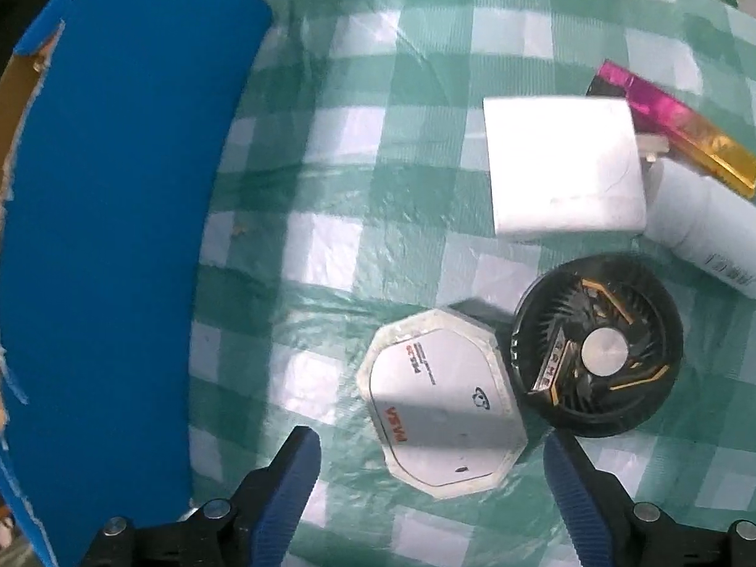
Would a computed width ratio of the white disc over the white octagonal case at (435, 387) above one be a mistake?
yes
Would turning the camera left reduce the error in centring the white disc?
no
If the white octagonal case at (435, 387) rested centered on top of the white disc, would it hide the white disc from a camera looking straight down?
yes
